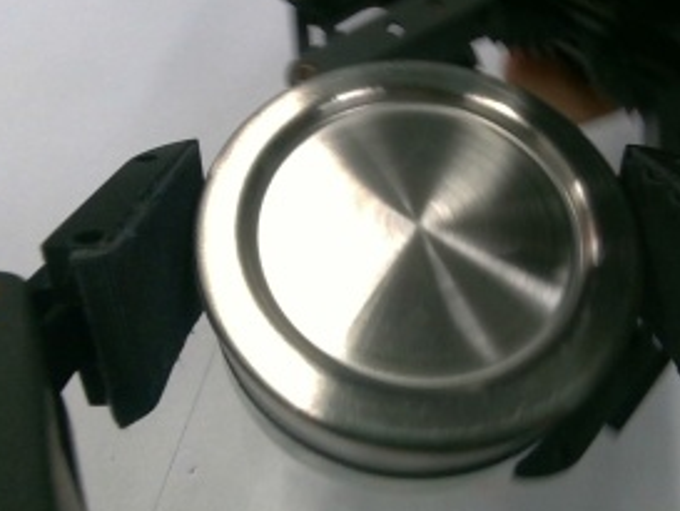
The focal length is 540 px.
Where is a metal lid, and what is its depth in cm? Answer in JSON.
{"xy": [417, 257], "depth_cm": 8.5}
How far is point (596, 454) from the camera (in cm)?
21.0
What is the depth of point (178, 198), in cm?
8.9
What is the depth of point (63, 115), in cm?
27.2
